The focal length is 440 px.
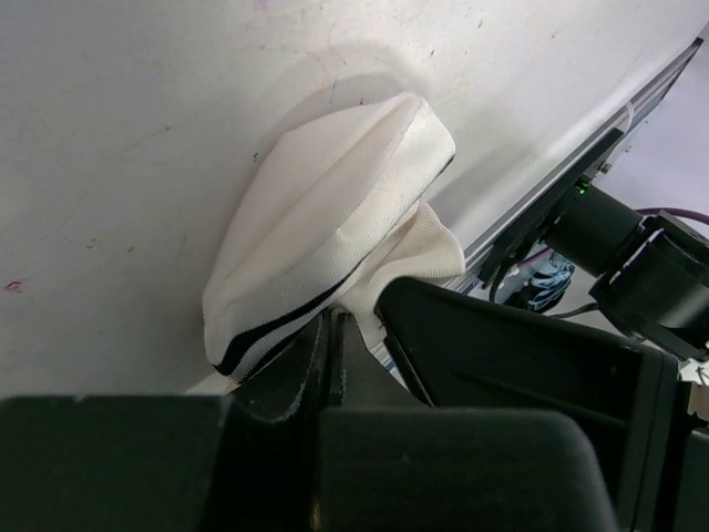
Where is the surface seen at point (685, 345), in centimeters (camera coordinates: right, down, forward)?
(24.0, 5.5, 30.9)

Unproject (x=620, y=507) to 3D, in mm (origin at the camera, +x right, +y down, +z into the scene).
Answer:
(67, 59, 107)

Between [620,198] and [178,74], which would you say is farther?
[620,198]

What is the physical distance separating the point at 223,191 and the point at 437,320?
8.3 cm

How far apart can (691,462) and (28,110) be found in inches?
6.17

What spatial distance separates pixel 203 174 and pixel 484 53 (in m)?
0.093

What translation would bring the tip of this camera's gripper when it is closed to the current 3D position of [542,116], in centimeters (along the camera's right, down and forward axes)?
(9.8, -9.2, 6.1)

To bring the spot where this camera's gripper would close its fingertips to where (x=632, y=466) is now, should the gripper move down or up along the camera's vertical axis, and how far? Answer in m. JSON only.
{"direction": "down", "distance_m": 0.033}

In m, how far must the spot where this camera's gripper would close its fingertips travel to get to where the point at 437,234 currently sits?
0.047

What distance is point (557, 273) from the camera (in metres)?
0.813

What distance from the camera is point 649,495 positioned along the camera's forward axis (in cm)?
10.7

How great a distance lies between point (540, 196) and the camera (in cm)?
33.7

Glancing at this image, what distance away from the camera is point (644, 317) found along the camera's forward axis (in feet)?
1.040

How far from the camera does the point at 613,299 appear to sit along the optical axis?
336mm

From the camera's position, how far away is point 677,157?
1.832 ft

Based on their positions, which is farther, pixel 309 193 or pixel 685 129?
pixel 685 129

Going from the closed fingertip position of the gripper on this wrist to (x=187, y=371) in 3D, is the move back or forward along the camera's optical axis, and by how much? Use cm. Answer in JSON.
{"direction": "back", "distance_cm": 3.2}

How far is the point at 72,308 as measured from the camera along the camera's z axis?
7.4 cm

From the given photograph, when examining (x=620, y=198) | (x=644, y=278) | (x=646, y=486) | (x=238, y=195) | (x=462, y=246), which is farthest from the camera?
(x=620, y=198)

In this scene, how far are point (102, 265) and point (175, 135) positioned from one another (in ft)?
0.084

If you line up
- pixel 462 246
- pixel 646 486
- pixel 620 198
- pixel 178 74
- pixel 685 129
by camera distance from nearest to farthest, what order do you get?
pixel 178 74
pixel 646 486
pixel 462 246
pixel 685 129
pixel 620 198

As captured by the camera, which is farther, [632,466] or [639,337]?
[639,337]

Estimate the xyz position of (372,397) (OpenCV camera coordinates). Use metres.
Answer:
(0.004, 0.023, 0.078)

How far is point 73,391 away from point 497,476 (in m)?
0.090

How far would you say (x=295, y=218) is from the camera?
90 mm

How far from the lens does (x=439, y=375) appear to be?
0.133m

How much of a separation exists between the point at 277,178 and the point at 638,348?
109 millimetres
